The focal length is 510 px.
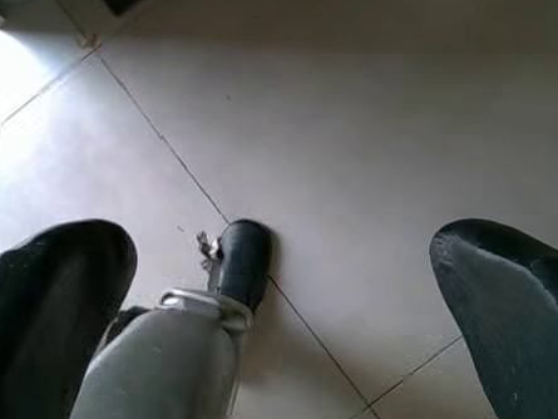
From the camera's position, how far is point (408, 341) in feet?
2.19

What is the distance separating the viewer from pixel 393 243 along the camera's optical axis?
0.67 metres

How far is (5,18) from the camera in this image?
2.094ft

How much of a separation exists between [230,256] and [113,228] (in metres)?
0.54

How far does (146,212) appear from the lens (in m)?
0.67

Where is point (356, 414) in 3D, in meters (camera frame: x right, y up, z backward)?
(0.099, -0.263, -0.672)

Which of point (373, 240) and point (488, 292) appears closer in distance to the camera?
point (488, 292)

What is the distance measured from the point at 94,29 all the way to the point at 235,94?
0.674ft

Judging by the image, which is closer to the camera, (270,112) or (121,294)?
(121,294)

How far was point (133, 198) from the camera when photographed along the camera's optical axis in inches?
26.11

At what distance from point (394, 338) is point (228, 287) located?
226mm

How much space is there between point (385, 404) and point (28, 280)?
0.67m

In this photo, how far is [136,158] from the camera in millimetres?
659

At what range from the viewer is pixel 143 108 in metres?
0.66

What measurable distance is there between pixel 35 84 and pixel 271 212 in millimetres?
358

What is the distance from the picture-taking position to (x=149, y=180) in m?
0.66

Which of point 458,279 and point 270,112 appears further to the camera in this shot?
point 270,112

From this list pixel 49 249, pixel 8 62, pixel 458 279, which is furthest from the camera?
pixel 8 62

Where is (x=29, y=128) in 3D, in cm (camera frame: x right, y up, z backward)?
(-33.4, 10.7, -65.5)

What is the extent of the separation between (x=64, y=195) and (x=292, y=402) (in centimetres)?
40.4

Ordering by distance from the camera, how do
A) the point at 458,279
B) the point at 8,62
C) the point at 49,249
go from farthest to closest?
the point at 8,62, the point at 458,279, the point at 49,249

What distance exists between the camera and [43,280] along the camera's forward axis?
68 millimetres

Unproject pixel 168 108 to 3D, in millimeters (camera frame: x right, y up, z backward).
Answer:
(-145, 132, -657)
